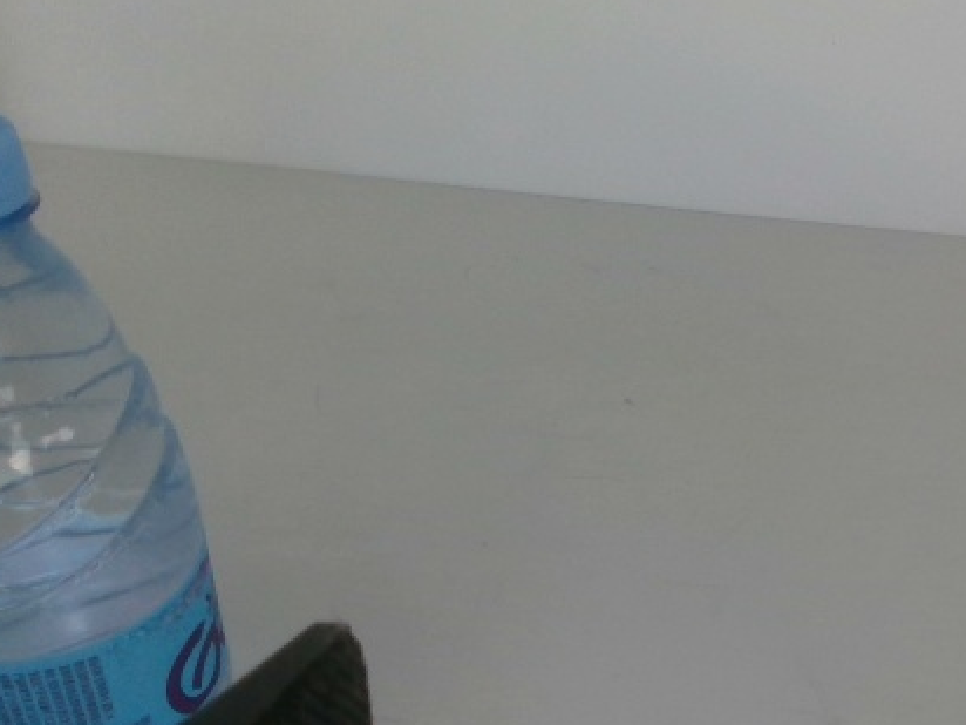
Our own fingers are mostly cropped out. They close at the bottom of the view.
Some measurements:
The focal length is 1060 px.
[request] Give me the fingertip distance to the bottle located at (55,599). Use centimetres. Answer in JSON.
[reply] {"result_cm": 15}
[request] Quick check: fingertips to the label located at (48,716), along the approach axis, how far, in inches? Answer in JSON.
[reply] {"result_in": 3}
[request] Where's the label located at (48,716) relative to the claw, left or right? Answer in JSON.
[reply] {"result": "left"}
